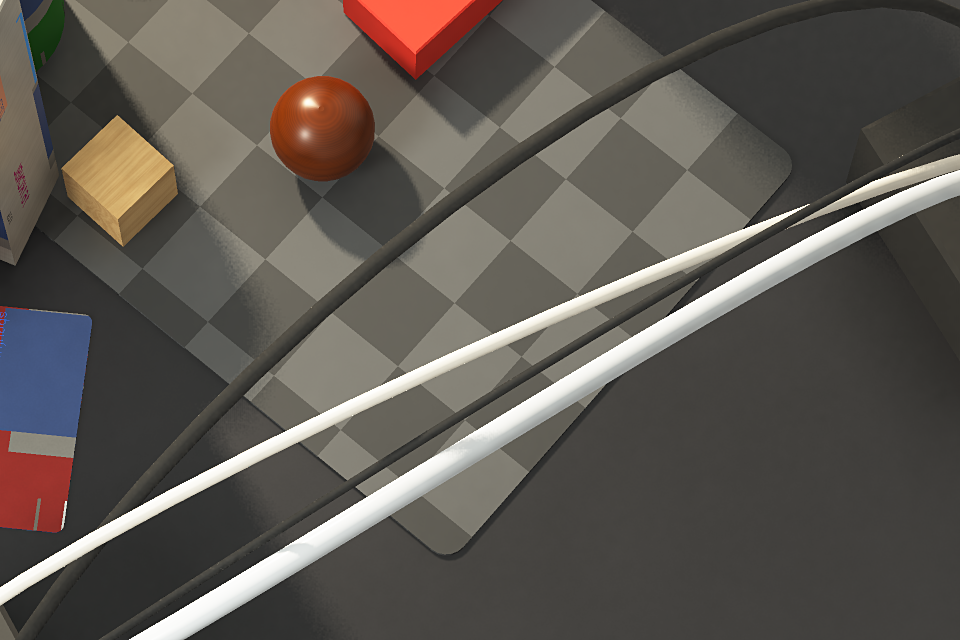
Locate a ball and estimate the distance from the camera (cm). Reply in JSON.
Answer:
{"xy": [322, 128], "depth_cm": 150.1}

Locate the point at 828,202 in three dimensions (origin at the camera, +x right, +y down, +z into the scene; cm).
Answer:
(10.8, -3.6, 124.2)

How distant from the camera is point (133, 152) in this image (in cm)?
150.6

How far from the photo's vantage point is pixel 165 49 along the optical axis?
155.2 cm

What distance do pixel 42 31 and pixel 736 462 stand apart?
0.31m

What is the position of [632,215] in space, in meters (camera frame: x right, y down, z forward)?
(0.058, -0.040, 1.533)

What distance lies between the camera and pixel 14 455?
58.99 inches

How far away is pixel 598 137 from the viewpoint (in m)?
1.54

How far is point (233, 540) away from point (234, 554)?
205mm

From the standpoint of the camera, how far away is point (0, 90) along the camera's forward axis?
55.11 inches

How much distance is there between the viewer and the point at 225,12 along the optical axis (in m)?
1.56

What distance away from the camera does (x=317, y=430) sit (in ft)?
4.11

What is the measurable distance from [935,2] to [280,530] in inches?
11.01

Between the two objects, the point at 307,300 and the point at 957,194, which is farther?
the point at 307,300

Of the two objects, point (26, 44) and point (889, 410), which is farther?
point (889, 410)

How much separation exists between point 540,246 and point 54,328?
7.34 inches

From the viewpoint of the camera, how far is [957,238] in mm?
1471
